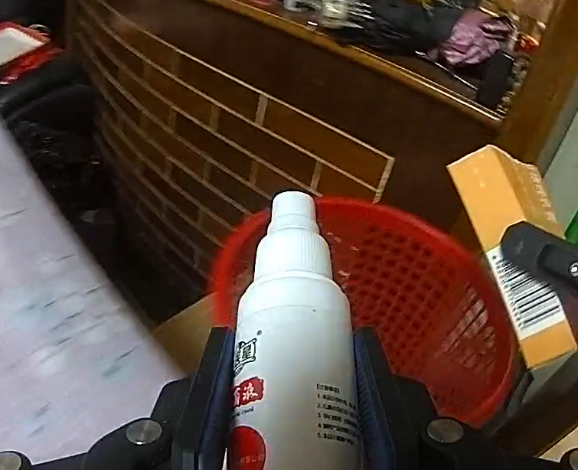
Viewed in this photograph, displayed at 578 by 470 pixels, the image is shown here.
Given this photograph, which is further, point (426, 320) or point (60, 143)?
point (60, 143)

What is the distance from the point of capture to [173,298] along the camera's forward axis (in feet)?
3.498

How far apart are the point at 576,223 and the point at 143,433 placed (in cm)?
63.5

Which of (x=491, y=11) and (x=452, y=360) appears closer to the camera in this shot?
(x=452, y=360)

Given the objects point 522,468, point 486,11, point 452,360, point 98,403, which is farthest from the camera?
point 486,11

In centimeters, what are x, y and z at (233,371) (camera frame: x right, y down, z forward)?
(-1.3, 3.1, 10.4)

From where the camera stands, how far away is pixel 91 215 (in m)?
0.984

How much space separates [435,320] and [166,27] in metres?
0.630

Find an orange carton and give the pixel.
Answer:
(494, 199)

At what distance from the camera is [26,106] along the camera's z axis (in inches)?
35.85

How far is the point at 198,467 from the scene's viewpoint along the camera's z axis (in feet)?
0.238

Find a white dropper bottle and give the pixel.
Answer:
(295, 384)

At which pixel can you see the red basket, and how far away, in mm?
[421, 300], 379 mm

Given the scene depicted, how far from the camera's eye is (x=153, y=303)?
1.133 m

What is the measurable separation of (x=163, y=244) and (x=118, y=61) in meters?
0.402

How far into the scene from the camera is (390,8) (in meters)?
0.484

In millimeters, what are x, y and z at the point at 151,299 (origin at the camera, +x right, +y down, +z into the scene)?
(-346, 163, 1144)

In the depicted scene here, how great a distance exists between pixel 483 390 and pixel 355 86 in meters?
0.391

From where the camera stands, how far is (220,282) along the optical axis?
0.275 m

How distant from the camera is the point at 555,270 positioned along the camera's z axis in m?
0.133
